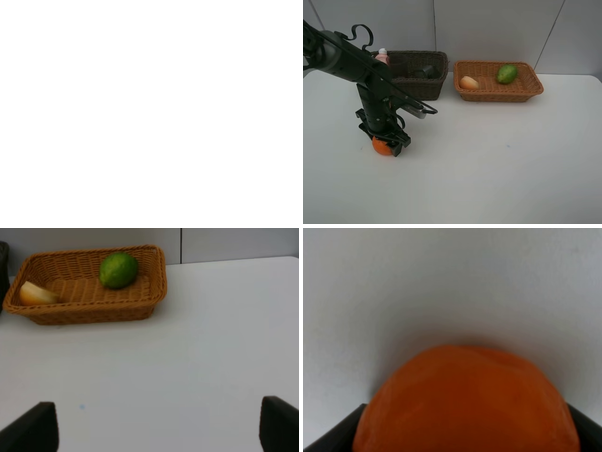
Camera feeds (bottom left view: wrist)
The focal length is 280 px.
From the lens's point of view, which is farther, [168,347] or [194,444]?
[168,347]

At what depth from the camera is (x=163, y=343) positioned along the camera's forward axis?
50.4 centimetres

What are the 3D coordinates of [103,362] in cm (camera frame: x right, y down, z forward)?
(-7.7, 3.5, 48.3)

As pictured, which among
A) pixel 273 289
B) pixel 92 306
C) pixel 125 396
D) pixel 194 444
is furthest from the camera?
pixel 273 289

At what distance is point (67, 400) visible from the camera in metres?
0.43

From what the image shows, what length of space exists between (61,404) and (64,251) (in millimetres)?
371

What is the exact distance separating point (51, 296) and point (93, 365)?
0.576ft

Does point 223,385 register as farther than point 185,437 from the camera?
Yes

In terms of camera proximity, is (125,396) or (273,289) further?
(273,289)

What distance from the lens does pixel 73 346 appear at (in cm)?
51.5

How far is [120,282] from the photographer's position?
1.942 feet

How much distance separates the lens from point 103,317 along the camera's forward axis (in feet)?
1.76

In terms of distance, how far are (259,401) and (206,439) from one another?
11.2 centimetres

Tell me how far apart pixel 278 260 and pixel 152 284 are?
0.32 m

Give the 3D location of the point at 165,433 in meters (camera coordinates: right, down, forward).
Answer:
(0.023, 0.125, 0.384)

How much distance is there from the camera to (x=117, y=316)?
1.743ft

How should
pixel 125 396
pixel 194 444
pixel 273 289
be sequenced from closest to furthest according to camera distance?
pixel 194 444 → pixel 125 396 → pixel 273 289

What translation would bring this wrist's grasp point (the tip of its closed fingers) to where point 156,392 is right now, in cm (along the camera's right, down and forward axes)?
(0.8, 4.7, 31.0)

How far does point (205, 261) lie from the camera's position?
2.294 feet

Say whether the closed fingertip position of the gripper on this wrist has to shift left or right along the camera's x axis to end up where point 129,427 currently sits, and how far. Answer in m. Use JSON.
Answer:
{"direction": "left", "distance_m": 0.031}

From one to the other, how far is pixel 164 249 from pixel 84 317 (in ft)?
0.90

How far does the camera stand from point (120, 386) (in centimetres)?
44.3

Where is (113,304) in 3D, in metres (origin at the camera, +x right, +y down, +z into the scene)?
(-0.060, -0.065, 0.489)

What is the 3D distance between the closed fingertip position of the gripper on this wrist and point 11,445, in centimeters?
5.7

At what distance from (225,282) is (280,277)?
4.69 inches

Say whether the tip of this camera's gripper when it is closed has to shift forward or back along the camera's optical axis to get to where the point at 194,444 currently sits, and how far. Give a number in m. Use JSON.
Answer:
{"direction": "forward", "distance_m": 0.251}

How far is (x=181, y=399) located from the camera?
1.375 ft
